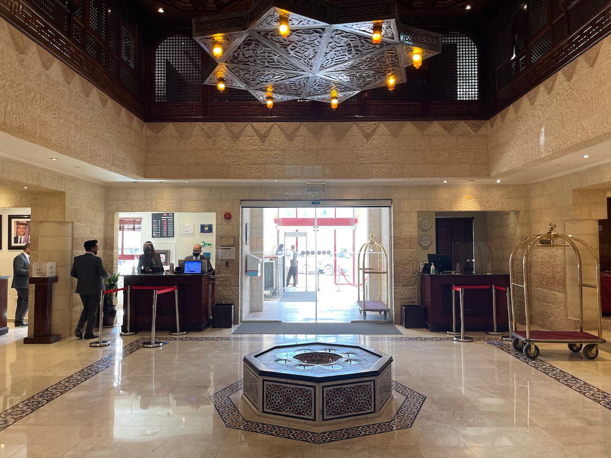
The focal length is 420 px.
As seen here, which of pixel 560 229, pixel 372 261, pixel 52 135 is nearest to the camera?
pixel 52 135

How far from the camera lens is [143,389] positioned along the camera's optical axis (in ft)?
15.9

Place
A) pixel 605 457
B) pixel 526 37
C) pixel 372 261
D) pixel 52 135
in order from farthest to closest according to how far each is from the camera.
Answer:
pixel 372 261 > pixel 526 37 > pixel 52 135 > pixel 605 457

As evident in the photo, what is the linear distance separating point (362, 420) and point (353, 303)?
5353mm

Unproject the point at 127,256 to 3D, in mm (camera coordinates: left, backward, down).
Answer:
(4664, -10930, 714)

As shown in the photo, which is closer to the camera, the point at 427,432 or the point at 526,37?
the point at 427,432

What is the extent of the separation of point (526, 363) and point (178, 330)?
588cm

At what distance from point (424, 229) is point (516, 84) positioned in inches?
134

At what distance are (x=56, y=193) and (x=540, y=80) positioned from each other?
8.27m

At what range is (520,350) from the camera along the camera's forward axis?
655cm

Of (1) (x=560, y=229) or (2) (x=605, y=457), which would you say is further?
(1) (x=560, y=229)

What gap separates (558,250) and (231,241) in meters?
6.50

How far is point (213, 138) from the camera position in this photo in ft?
26.9

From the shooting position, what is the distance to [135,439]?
3621mm

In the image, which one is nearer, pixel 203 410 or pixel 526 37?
pixel 203 410

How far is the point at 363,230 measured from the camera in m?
9.33

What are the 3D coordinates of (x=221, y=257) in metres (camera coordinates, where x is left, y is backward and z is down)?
(1.81, -8.99, 0.61)

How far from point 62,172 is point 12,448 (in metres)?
5.16

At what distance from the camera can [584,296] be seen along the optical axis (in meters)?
7.88

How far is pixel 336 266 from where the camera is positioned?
30.6 feet

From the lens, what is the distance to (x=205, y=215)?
1052 cm

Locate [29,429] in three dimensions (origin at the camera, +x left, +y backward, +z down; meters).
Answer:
(2.52, -3.82, 1.83)

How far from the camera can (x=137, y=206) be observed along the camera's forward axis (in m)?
9.08
